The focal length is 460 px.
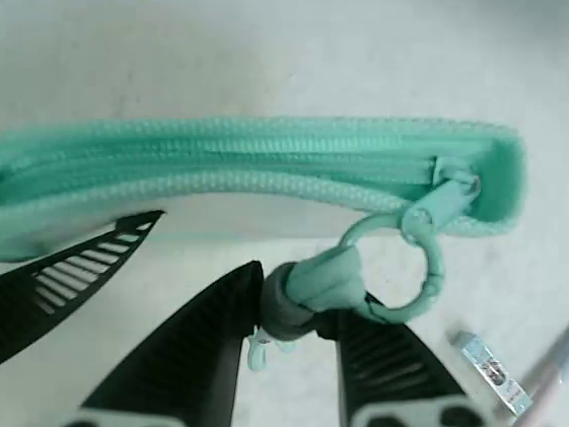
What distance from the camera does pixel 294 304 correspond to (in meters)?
0.12

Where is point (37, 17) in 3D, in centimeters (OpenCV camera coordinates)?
(-15.8, -12.5, 30.3)

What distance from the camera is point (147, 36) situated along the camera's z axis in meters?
0.31

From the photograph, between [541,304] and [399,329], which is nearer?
[399,329]

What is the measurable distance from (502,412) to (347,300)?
263mm

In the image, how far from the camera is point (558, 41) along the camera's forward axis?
329 millimetres

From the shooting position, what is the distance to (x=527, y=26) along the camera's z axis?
1.073ft

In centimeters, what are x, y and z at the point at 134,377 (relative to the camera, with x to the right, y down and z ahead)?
(-2.9, 3.2, 9.1)

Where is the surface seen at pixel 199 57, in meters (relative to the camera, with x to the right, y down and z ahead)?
(-0.056, -0.104, 0.309)

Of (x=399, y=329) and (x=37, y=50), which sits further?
(x=37, y=50)

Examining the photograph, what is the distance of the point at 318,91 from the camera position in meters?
0.31

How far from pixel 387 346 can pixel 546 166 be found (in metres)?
0.29

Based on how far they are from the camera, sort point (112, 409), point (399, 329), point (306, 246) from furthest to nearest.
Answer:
point (306, 246) > point (399, 329) > point (112, 409)

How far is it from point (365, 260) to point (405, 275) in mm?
30

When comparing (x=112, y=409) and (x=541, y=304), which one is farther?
(x=541, y=304)

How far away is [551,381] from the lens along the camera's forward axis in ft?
1.02

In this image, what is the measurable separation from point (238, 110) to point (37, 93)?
12.6cm

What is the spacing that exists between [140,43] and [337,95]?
0.439 feet

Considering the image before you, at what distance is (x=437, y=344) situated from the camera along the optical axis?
0.31m

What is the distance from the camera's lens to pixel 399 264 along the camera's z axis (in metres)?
0.31

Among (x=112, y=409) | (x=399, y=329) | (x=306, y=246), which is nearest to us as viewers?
(x=112, y=409)

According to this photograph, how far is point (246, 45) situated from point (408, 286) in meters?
0.20

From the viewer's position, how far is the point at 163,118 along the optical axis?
1.000 feet
